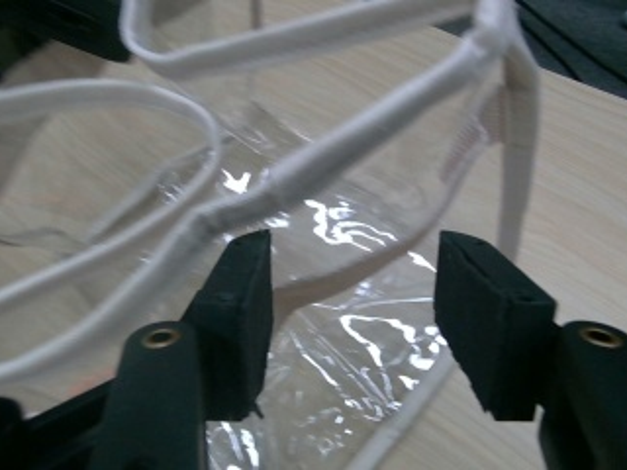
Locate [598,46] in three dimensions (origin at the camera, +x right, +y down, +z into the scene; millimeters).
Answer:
(884, -586, 1297)

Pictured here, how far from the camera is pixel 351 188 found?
0.32 meters

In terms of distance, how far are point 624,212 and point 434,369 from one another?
179mm

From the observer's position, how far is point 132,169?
0.35 m

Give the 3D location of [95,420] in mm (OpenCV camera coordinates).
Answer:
(-33, 28, 63)

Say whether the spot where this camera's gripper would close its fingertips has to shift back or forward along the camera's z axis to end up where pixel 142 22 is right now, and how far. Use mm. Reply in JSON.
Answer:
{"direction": "forward", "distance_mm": 65}

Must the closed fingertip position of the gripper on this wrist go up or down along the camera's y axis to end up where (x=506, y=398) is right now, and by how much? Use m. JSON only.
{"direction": "down", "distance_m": 0.023}

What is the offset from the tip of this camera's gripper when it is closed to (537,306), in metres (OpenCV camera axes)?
(0.027, 0.005, -0.043)

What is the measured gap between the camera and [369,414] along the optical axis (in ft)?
0.80

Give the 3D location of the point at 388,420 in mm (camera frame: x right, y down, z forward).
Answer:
(43, 106, 242)

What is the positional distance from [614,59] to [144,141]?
4.776ft

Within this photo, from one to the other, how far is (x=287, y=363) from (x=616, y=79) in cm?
142.7

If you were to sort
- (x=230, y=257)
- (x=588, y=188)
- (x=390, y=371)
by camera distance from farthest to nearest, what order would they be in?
1. (x=588, y=188)
2. (x=390, y=371)
3. (x=230, y=257)

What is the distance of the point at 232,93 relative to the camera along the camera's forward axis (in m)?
0.39

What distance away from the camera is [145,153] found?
1.180 ft

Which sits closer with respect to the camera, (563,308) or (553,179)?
(563,308)

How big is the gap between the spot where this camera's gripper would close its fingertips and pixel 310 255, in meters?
0.18

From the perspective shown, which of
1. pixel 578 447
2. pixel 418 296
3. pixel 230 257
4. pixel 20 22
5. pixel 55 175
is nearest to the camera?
pixel 578 447

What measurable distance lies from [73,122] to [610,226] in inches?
17.50

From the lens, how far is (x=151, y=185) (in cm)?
34.3

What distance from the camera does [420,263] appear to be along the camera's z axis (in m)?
0.29

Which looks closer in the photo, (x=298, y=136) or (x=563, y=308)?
(x=563, y=308)

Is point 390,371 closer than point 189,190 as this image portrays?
Yes

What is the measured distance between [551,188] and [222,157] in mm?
252

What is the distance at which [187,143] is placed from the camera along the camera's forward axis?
14.18 inches

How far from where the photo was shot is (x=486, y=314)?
7.6 centimetres

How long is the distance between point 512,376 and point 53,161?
0.40 meters
